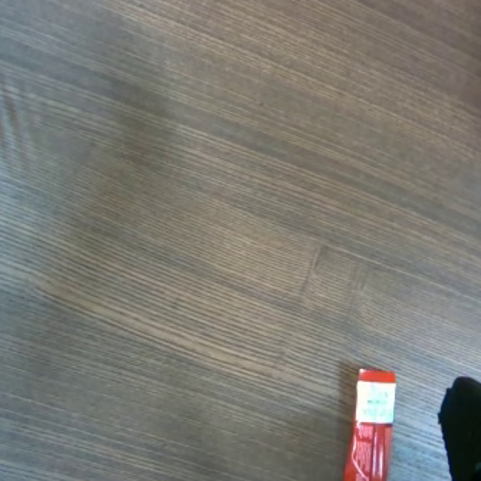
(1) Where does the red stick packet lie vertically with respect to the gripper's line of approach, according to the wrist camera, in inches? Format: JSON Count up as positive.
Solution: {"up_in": -7.2}
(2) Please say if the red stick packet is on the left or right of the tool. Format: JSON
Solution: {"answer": "right"}
